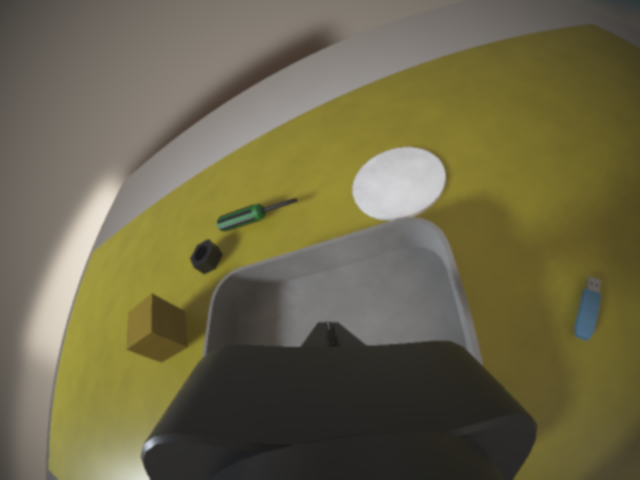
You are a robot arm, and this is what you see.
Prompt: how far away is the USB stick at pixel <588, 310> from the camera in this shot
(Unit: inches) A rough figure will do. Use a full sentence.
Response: Seen from the camera, the USB stick at pixel <588, 310> lies at a depth of 5in.

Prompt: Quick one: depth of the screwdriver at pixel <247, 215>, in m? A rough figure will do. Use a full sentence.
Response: From the lens, the screwdriver at pixel <247, 215> is about 0.35m away.

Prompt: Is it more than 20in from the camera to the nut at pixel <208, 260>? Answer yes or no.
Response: no

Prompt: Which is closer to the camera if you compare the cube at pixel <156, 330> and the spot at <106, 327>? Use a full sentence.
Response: Of the cube at pixel <156, 330> and the spot at <106, 327>, the lower depth value goes to the cube at pixel <156, 330>.

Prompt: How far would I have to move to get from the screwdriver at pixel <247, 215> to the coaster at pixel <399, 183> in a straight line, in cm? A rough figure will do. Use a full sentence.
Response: A straight line from the screwdriver at pixel <247, 215> to the coaster at pixel <399, 183> would be 19cm long.

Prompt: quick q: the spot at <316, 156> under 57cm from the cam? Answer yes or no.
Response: yes

